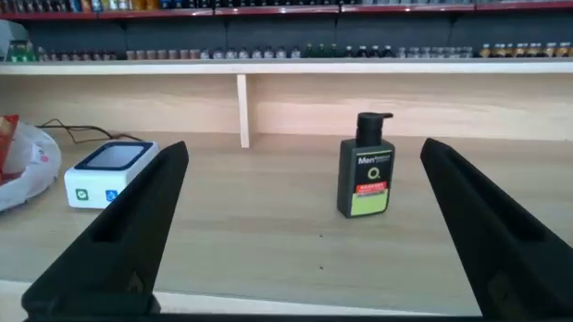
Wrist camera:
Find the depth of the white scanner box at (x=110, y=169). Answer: roughly 0.391 m
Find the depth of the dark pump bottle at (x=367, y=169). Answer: roughly 0.358 m
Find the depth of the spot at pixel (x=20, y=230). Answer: roughly 0.360 m
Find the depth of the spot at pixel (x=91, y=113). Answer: roughly 0.735 m
